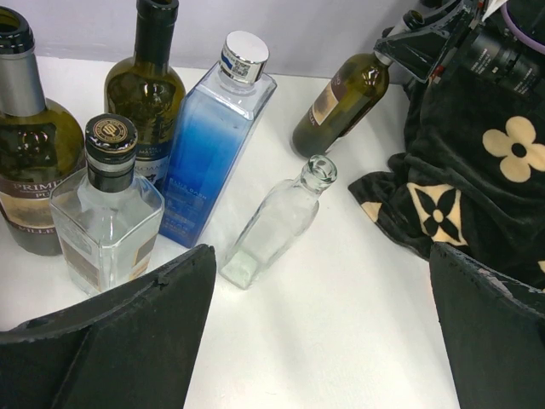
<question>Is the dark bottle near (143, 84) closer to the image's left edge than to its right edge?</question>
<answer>yes</answer>
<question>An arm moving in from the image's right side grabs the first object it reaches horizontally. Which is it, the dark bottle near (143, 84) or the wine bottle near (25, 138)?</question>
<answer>the dark bottle</answer>
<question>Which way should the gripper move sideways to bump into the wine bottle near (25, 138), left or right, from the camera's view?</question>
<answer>left</answer>
